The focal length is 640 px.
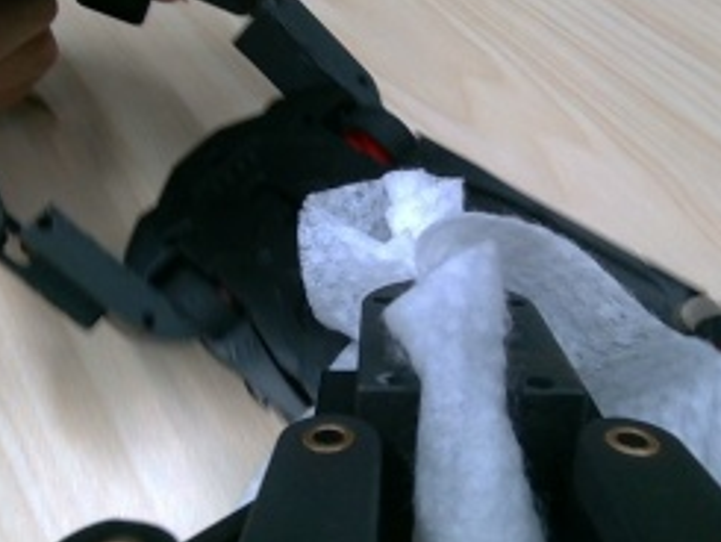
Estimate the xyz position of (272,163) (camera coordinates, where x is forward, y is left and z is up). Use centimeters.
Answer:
(15.0, 2.0, 2.5)

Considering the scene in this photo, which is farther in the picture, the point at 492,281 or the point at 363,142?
the point at 363,142

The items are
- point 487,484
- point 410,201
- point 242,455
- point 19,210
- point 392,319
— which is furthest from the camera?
point 19,210

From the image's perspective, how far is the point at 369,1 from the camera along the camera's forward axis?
0.24m

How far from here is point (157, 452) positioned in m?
0.14

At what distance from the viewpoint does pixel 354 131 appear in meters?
0.16

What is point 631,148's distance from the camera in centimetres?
18.9

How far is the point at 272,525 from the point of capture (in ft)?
0.19

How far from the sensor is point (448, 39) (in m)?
0.22

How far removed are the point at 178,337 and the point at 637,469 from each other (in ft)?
0.32

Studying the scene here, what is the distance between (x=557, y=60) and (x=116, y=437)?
0.18 metres

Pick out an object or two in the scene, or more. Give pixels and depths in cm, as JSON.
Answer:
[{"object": "white wipe", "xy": [475, 319], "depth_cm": 8.6}]

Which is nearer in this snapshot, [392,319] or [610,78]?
[392,319]

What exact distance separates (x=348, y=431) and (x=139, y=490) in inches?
3.48

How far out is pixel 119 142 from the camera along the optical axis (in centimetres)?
20.4

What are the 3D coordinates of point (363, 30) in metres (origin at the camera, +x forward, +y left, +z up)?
(0.230, -0.001, 0.086)

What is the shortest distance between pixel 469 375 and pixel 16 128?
0.19 meters

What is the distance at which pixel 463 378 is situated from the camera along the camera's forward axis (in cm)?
7.9
